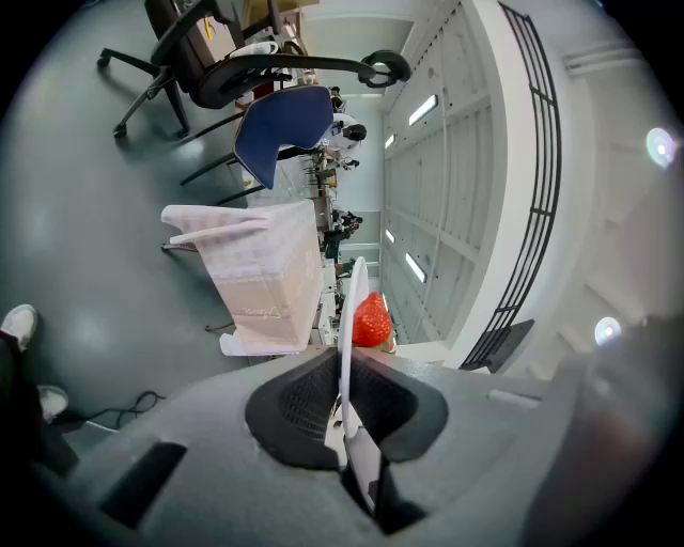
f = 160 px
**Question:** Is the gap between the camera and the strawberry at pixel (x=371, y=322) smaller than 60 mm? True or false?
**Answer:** False.

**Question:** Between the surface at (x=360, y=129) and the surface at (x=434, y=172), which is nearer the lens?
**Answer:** The surface at (x=360, y=129).

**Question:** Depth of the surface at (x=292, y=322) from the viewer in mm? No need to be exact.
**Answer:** 616 mm.

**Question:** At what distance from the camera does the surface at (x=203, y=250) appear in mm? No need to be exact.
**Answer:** 487 mm.

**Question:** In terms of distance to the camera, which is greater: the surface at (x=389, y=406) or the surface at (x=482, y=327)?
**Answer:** The surface at (x=482, y=327).

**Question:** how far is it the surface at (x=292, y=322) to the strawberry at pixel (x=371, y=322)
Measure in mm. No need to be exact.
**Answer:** 573 mm.

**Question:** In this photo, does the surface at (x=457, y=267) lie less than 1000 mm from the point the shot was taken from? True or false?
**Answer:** False.

